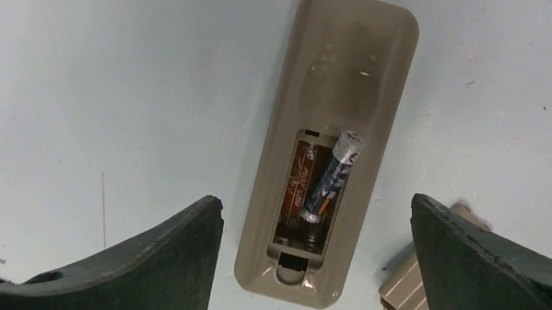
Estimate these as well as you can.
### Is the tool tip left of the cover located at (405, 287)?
yes

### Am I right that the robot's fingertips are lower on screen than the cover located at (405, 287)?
no

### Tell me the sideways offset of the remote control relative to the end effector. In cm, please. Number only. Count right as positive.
0.6

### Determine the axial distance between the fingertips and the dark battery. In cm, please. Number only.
1.3

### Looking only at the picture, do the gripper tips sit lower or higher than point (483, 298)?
higher

